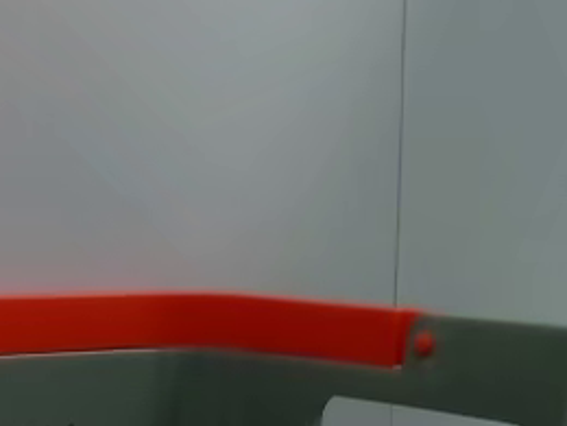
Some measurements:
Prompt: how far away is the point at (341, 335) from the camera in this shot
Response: ~0.536 meters

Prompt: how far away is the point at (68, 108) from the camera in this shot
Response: ~0.560 meters

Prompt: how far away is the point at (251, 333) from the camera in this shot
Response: ~0.566 meters

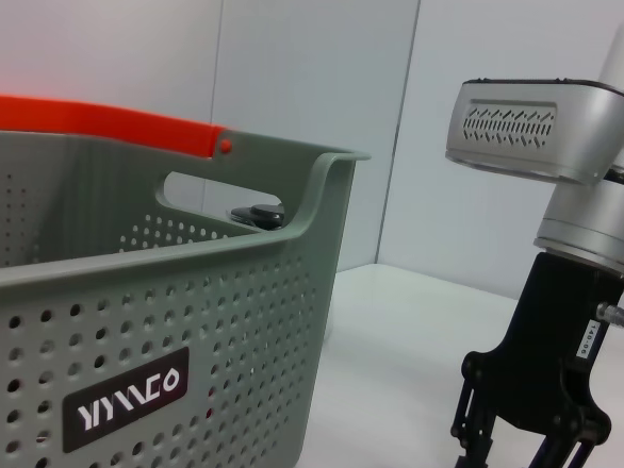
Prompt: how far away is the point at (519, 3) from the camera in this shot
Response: ~0.818 meters

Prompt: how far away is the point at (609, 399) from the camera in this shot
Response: ~0.575 meters

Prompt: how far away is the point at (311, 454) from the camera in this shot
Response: ~0.414 meters

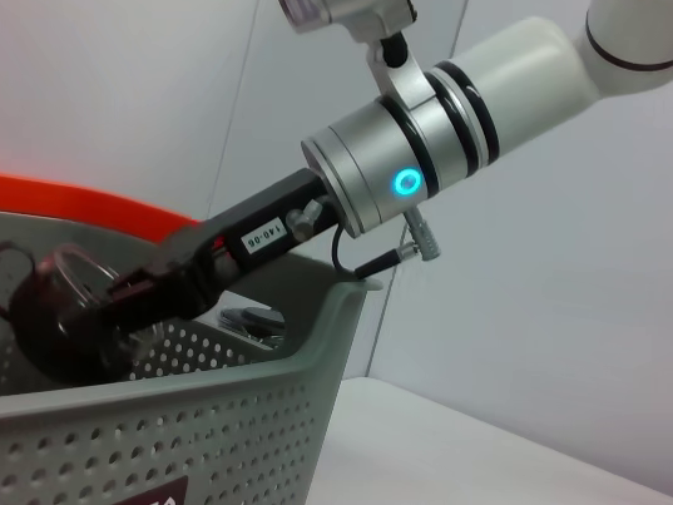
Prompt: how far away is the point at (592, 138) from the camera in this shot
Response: ~0.884 meters

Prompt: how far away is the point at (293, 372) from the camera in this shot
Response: ~0.334 meters

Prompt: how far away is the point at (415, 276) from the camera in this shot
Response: ~0.974 meters

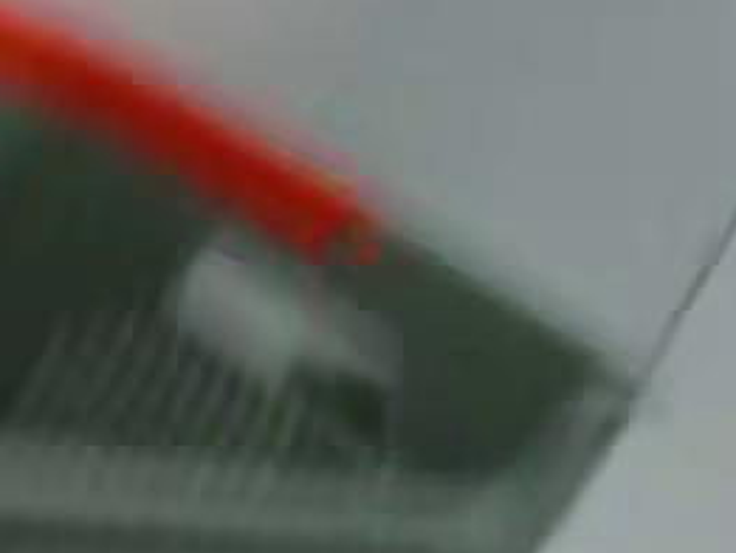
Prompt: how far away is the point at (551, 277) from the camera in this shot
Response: ~0.870 meters

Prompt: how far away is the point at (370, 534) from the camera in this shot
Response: ~0.337 meters

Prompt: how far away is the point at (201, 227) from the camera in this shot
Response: ~0.550 meters

